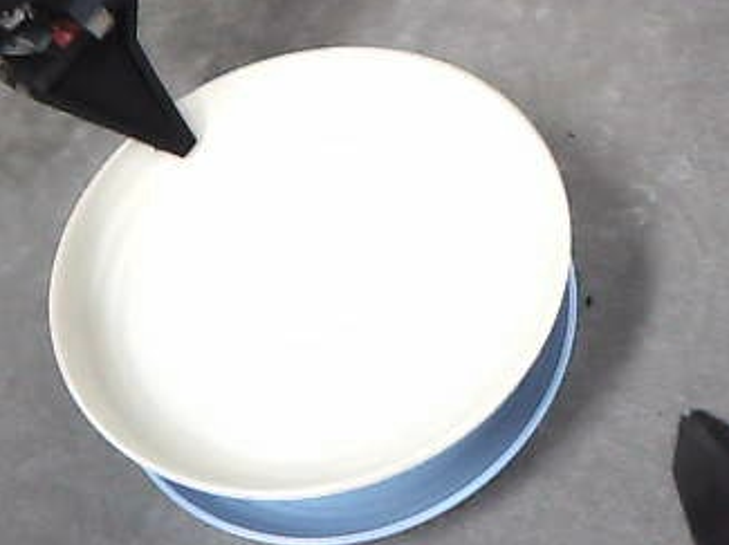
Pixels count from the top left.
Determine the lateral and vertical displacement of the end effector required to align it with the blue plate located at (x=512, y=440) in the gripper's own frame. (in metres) 0.074 m right, then 0.137 m down
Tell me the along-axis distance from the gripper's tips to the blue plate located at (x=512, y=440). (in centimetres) About 20.1 cm
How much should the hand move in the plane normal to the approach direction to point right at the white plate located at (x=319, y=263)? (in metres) 0.007 m right, then 0.101 m down
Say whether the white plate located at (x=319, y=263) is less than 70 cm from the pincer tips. Yes
